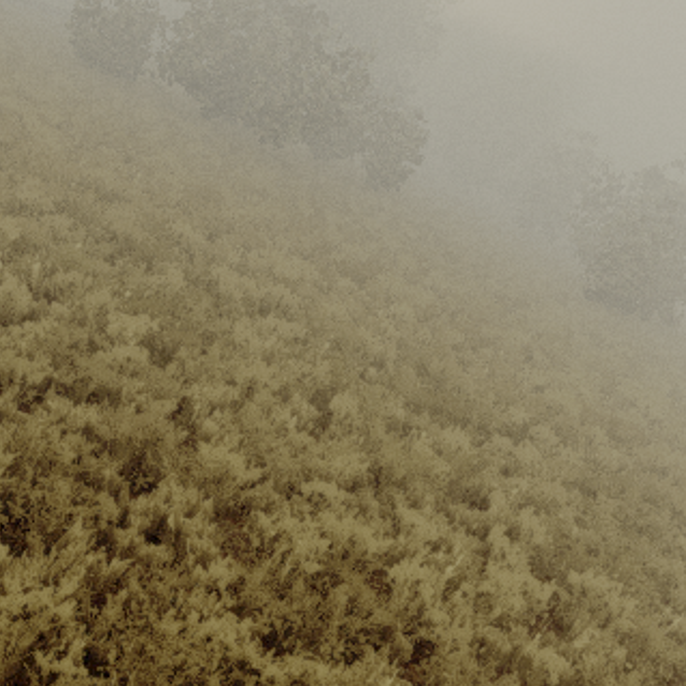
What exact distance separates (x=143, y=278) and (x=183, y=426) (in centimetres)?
278

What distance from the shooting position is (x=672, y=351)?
77.1 ft

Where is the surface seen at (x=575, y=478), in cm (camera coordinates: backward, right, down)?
(-943, 313, 177)

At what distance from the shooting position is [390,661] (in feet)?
18.2

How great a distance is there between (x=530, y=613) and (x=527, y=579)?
0.86 meters

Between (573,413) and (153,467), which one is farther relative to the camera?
(573,413)

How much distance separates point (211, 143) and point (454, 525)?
18935mm

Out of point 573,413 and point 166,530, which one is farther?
point 573,413

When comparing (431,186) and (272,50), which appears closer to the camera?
(272,50)

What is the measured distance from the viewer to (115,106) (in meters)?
21.8

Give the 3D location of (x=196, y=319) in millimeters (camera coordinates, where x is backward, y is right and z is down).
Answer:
(-8924, -1874, -348)

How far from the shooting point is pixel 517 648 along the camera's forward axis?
238 inches

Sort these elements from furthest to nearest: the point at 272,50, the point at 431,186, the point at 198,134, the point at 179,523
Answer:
the point at 431,186 > the point at 272,50 > the point at 198,134 > the point at 179,523

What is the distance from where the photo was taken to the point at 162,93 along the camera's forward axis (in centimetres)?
2924

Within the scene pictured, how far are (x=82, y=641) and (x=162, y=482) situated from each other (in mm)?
1777

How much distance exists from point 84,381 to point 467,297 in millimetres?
12539

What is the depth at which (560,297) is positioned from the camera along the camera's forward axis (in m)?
24.5

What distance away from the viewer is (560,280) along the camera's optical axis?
92.3 feet

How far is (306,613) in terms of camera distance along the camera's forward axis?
5170 millimetres

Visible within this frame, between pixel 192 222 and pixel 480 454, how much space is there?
698 cm

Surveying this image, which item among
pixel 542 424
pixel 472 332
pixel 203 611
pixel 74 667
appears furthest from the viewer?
pixel 472 332

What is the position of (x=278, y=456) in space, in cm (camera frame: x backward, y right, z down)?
(-680, -61, 106)
